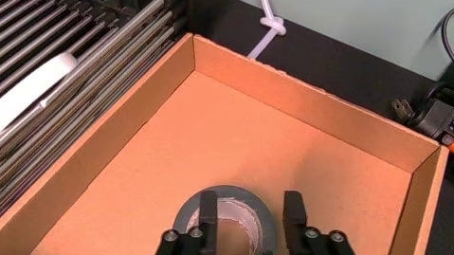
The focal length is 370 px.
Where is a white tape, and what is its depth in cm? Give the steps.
Pixel: (11, 105)
Opposite edges: (0, 97), (17, 117)
Size in the image = sqrt((17 - 0)^2 + (117 - 97)^2) = 26 px
Real size ≈ 1.4 cm
Depth = focal length * real size / size in the image = 370 * 1.4 / 26 = 19.9 cm
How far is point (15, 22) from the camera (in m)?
0.351
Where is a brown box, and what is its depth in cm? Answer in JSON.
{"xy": [211, 118], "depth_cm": 29.1}
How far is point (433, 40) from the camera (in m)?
0.311
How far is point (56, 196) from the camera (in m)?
0.225
